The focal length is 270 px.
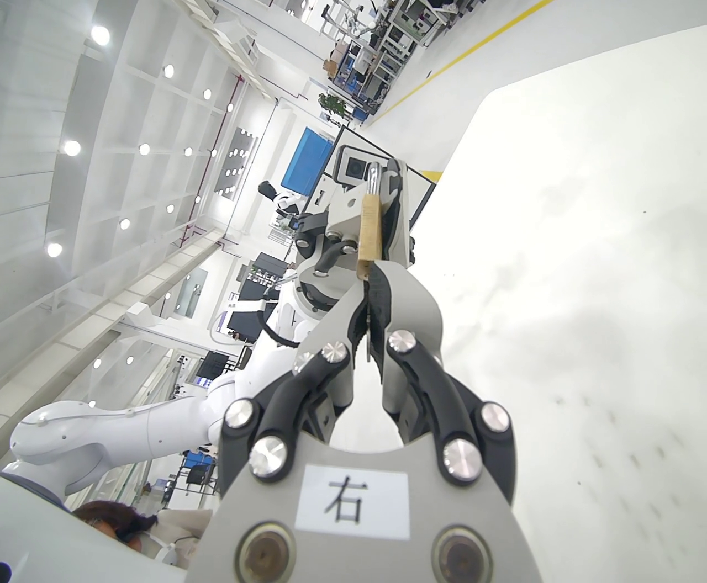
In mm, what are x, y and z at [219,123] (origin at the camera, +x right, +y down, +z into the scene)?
(-3049, -3197, 5374)

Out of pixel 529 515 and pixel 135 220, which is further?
pixel 135 220

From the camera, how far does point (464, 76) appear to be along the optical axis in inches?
99.83

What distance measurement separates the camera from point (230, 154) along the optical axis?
5579mm

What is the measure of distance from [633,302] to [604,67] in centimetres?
29.1

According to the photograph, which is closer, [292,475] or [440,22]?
[292,475]

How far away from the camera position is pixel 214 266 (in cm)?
559.4

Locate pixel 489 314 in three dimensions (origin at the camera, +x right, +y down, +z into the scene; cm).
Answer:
(15.8, 4.9, 32.7)

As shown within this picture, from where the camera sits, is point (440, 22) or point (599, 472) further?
point (440, 22)

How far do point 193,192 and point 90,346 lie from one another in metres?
3.471

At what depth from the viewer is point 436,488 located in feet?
0.193

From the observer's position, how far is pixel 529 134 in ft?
1.221

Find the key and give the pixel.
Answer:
(368, 339)

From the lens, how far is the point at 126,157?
11.335 ft

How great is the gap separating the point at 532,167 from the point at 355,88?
19.138ft

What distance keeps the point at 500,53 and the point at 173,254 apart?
6.159 metres

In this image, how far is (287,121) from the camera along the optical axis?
5738 mm

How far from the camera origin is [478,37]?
2.581m
